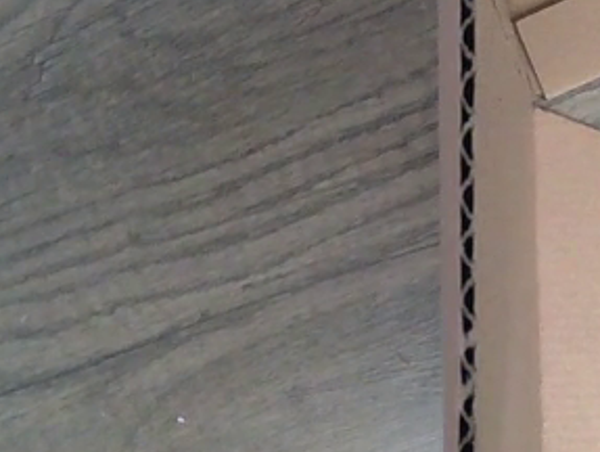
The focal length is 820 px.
Comparing the point at (80, 32) and the point at (454, 40), the smaller distance from the camera belongs to the point at (454, 40).
Seen from the camera, the point at (362, 427) lies at a depth of 0.286 m.
A straight line from the point at (193, 381) to the point at (373, 335) would be 0.067 m long.
